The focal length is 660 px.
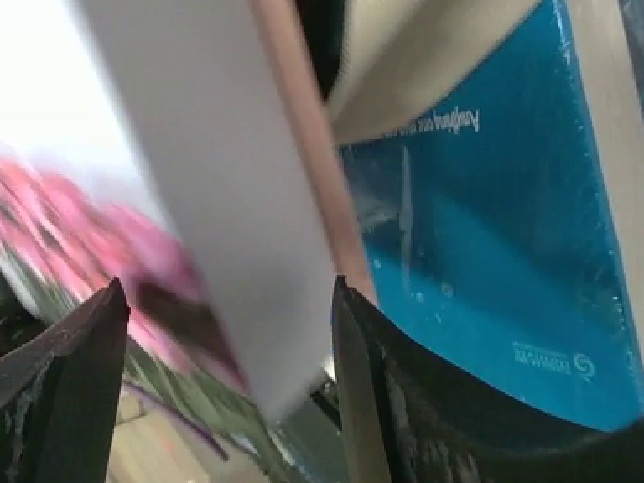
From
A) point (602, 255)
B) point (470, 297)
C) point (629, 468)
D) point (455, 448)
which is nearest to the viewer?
point (629, 468)

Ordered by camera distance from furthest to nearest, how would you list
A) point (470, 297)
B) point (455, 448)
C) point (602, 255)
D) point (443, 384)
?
point (470, 297) → point (602, 255) → point (443, 384) → point (455, 448)

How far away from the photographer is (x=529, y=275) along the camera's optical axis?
0.544 ft

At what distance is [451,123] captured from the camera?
6.64 inches

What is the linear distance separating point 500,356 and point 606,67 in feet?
0.263

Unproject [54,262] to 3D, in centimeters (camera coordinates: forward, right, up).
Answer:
(18.2, -7.7, -0.6)

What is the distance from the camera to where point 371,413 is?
0.343ft

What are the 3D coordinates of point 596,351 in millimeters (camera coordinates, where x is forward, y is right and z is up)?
(158, 62, -25)

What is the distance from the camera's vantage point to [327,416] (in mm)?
362

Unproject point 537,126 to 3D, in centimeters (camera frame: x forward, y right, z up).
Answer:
(14.8, 4.7, 2.5)

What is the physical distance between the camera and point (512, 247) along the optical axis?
0.548 ft

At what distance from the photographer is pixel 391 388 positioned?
9.1 cm

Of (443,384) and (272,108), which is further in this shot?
(272,108)

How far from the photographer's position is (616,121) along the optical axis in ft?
0.476

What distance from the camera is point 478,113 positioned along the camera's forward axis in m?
0.160

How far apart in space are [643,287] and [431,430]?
99 mm

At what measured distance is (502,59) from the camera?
0.150m

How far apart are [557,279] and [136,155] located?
4.02 inches

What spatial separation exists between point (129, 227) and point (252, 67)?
4.0 cm

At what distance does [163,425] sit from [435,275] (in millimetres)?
603

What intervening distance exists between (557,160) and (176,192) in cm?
8.4

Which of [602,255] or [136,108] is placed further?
[602,255]
